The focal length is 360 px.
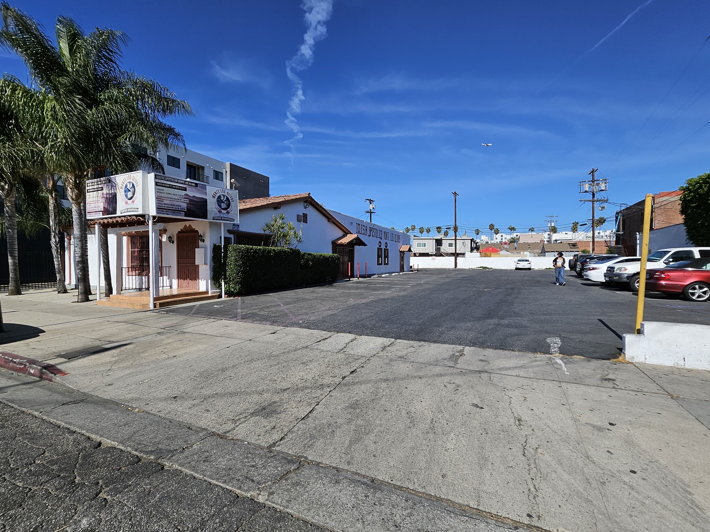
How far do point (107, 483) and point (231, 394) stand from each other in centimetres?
181

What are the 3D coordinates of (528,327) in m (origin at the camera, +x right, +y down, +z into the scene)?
(3.93, 1.40, 8.12)

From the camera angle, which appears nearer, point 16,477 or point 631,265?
point 16,477

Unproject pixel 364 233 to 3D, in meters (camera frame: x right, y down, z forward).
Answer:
(0.79, -2.78, 30.70)

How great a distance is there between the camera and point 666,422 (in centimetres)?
363

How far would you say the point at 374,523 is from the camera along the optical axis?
2.38 m

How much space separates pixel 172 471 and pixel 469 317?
797 cm

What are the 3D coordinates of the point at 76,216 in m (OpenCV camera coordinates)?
(-9.89, -1.77, 12.73)

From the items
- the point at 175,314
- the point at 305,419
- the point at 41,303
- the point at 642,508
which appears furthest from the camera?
the point at 41,303

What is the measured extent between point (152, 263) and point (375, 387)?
1010 centimetres

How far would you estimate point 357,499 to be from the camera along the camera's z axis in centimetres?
262

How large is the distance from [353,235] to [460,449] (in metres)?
23.6

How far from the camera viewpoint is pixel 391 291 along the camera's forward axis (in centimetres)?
1659

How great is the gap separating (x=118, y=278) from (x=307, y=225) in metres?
10.6

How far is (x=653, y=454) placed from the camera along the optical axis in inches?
121

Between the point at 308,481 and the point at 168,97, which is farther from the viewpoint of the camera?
the point at 168,97

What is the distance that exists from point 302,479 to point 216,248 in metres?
12.5

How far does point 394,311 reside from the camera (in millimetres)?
10406

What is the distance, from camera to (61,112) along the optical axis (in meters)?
10.8

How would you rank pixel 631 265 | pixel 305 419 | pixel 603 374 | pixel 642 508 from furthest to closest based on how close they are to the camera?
1. pixel 631 265
2. pixel 603 374
3. pixel 305 419
4. pixel 642 508

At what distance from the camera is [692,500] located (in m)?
2.53

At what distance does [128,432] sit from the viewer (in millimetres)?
3613

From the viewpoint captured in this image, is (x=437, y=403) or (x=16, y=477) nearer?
(x=16, y=477)
